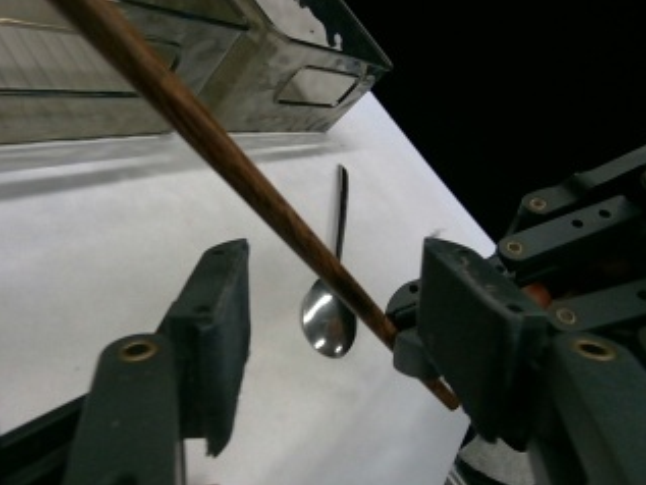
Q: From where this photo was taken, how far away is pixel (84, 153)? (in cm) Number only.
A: 19.7
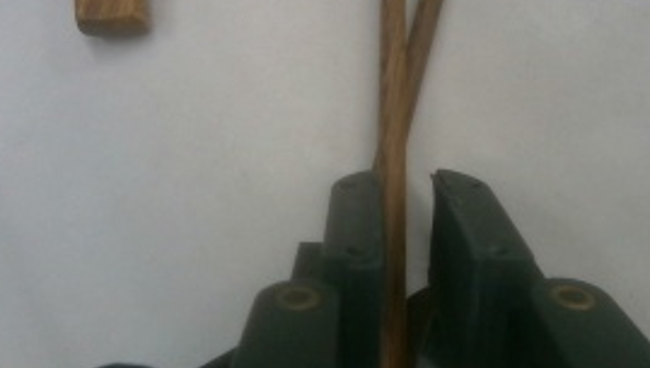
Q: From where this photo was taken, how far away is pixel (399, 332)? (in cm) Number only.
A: 9.5
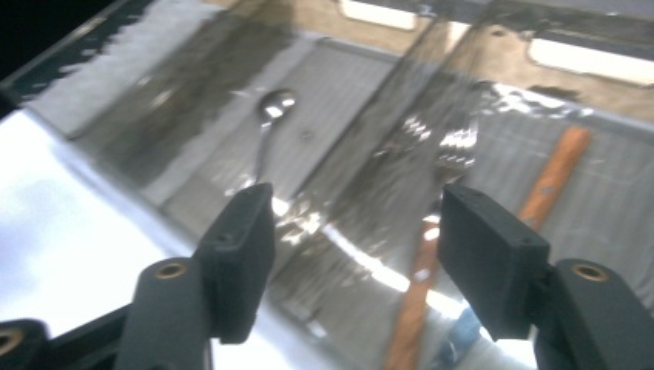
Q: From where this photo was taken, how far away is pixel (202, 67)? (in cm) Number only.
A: 31.2
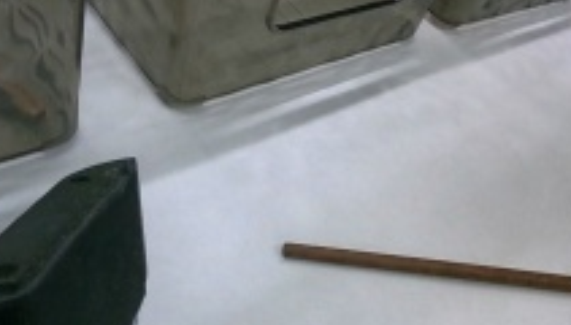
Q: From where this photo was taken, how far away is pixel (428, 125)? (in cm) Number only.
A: 26.1
